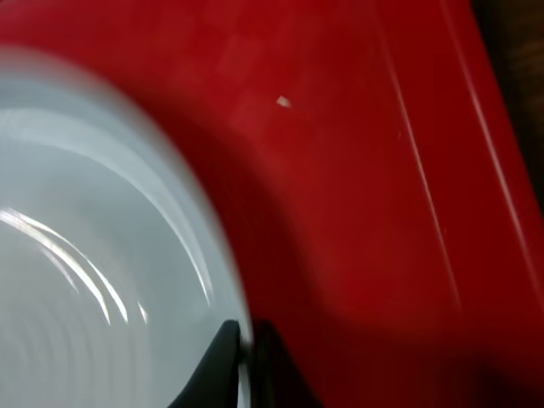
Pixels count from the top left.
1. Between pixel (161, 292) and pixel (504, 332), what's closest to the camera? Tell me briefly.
Pixel (504, 332), I think.
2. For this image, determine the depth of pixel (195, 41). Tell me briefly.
About 11.1 cm.
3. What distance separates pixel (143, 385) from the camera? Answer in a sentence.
It's 11.0 cm away.
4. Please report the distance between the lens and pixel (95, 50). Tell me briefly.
Maybe 12.0 cm.
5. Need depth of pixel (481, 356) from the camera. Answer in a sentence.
I'd say 8.7 cm.
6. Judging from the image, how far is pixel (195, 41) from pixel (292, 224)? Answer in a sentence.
My estimate is 6.4 cm.
